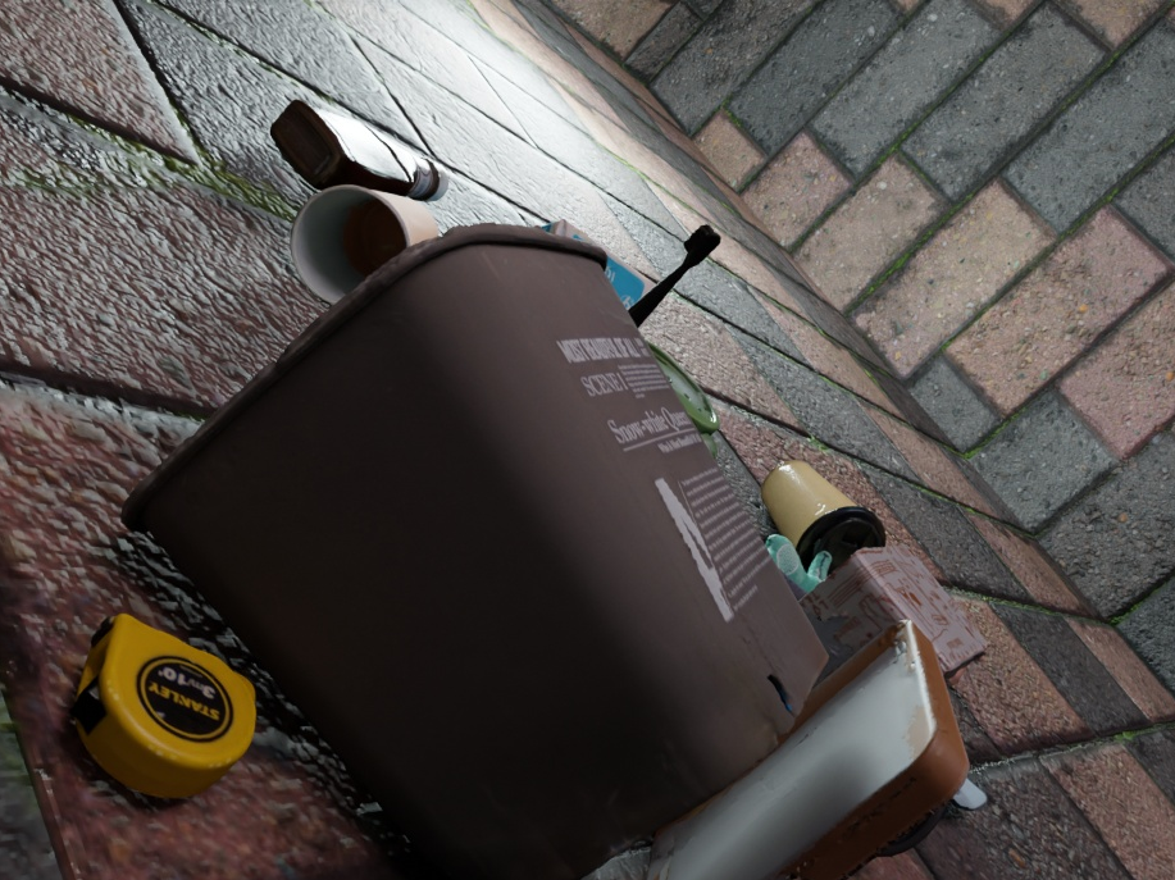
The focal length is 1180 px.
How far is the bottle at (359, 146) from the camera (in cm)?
97.0
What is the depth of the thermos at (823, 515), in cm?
113.3
